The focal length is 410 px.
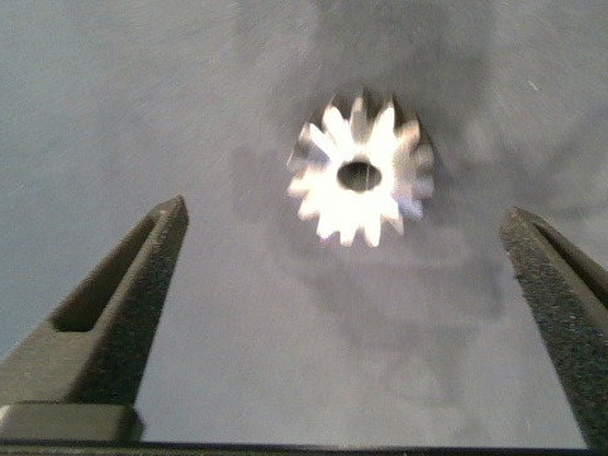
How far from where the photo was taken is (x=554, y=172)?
16.3 centimetres

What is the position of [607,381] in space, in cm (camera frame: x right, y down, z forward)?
(5.8, 2.9, 7.7)

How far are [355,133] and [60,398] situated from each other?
0.353 ft

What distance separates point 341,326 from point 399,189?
102mm

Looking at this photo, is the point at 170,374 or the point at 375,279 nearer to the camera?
the point at 375,279

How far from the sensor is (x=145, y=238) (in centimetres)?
10.5

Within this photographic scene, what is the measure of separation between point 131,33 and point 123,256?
0.109 m

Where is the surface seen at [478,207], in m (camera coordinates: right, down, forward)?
(0.075, -0.009, 0.175)

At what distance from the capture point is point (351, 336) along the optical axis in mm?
222

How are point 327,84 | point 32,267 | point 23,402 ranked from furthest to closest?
point 32,267, point 327,84, point 23,402

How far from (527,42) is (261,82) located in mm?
98

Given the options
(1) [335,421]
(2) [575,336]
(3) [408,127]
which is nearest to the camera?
(2) [575,336]

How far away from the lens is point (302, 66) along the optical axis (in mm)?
159

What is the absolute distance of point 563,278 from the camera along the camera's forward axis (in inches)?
3.60

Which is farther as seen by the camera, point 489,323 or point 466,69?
point 489,323

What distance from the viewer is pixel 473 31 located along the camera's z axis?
143 millimetres

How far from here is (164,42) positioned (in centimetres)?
16.3

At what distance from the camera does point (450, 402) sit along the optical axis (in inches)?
9.24

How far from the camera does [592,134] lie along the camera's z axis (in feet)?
0.503

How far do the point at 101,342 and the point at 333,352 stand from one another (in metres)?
0.172

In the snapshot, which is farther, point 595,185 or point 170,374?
point 170,374

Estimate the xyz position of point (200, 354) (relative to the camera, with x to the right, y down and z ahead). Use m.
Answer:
(-0.062, 0.076, 0.249)

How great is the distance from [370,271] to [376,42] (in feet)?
0.338
